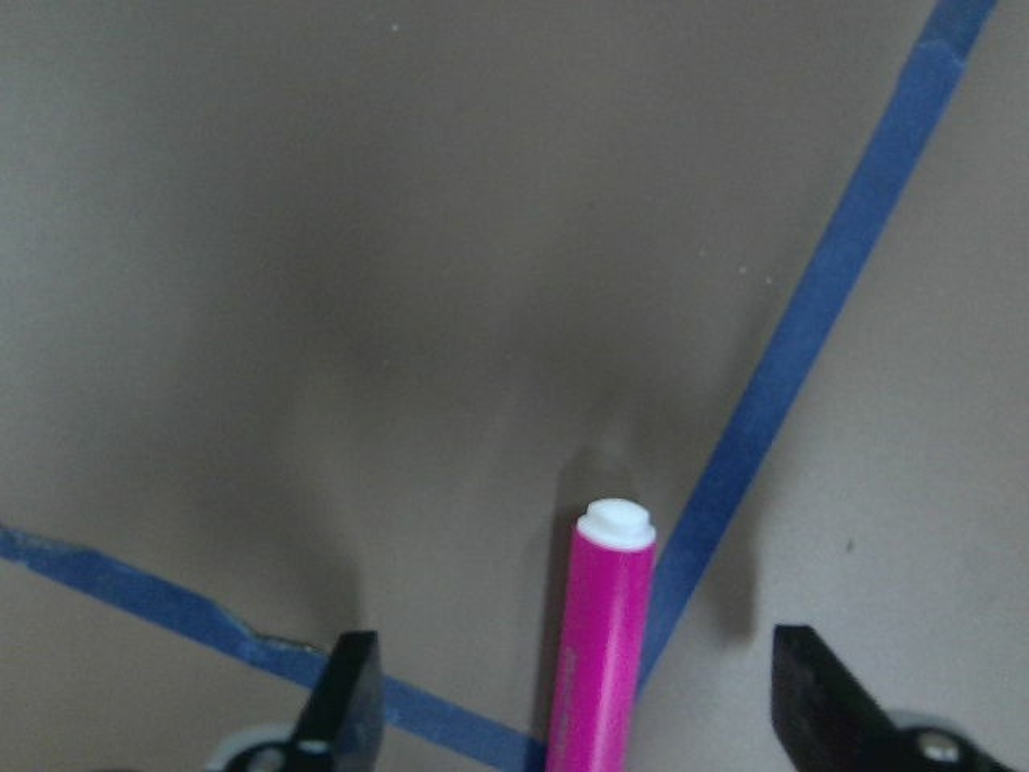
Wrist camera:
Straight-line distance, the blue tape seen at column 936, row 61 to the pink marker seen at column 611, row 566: eleven centimetres.
